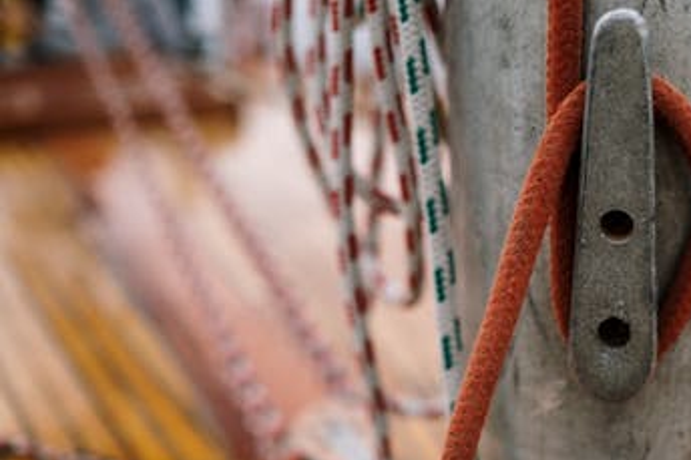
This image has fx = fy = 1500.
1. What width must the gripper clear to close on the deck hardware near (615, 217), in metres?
0.029 m
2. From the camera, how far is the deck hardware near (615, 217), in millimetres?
600 mm
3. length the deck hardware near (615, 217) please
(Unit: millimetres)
155 mm
